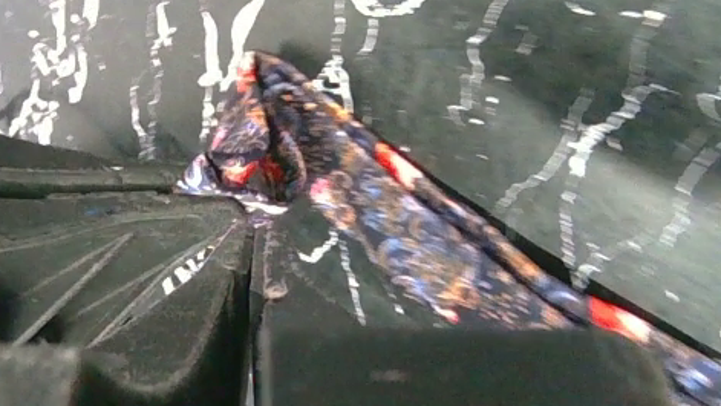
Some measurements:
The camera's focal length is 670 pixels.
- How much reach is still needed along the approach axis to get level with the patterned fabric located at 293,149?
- ~0.084 m
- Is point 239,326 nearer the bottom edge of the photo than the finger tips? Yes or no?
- yes
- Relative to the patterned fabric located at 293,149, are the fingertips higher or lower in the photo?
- lower
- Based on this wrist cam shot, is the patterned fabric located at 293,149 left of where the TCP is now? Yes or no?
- no
